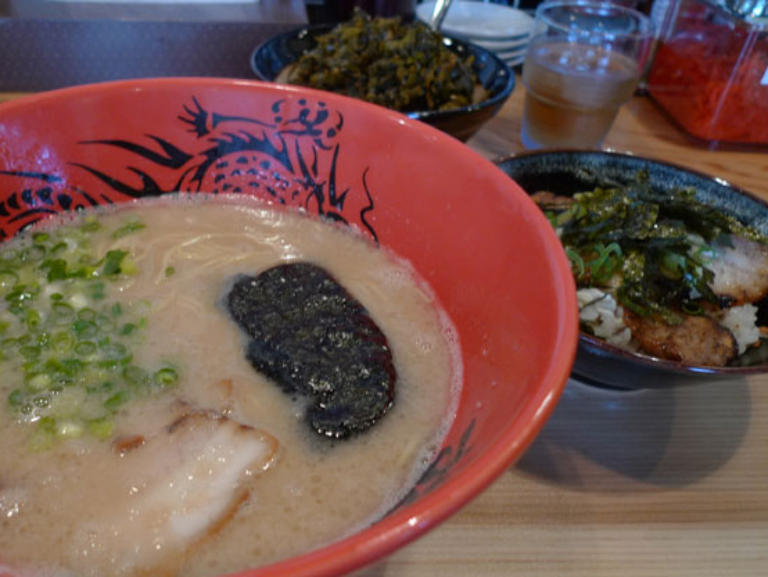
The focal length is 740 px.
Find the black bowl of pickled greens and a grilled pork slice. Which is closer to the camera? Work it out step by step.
Black bowl of pickled greens: at (393, 70), depth ≈ 36.3 cm
Grilled pork slice: at (172, 495), depth ≈ 19.2 cm
Depths: 19.2 < 36.3
Answer: grilled pork slice
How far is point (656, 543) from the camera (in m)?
0.22
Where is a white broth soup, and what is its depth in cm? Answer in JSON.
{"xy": [155, 400], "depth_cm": 22.1}
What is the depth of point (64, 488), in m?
0.20
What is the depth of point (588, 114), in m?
0.38
